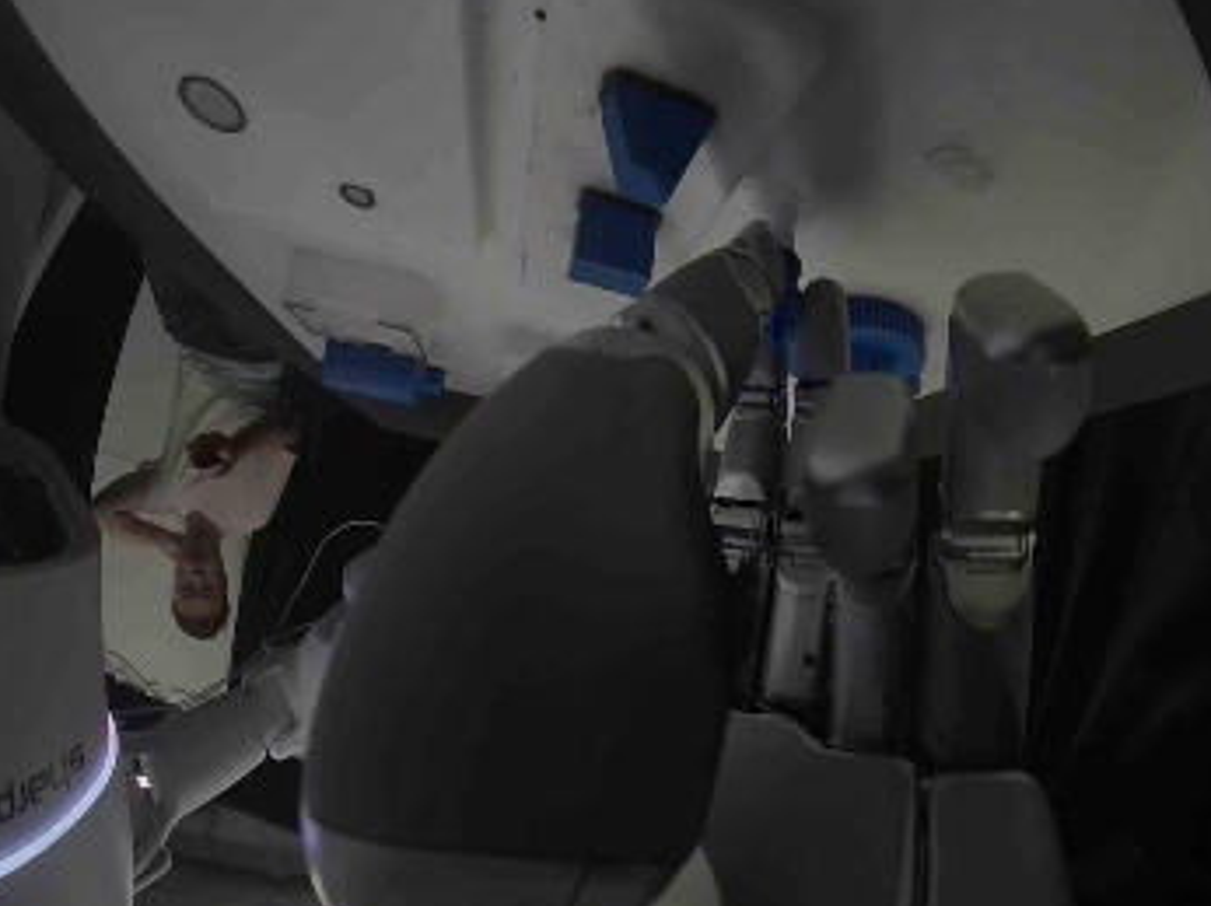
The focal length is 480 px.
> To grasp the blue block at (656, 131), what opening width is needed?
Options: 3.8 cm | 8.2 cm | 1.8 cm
1.8 cm
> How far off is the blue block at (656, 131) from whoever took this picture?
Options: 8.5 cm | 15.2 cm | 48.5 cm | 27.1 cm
8.5 cm
